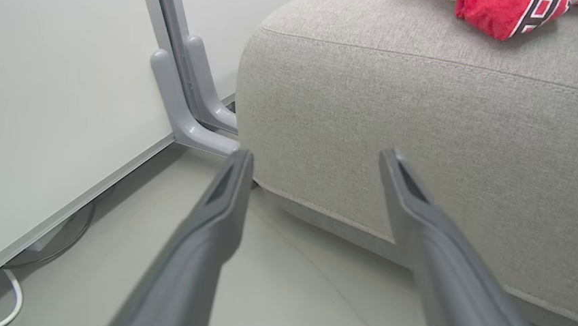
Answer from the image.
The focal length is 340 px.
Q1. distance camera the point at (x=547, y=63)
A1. 24 cm

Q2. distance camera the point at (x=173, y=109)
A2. 66 cm

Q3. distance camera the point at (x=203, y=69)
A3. 68 cm

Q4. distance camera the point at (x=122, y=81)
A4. 56 cm

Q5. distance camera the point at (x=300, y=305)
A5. 48 cm

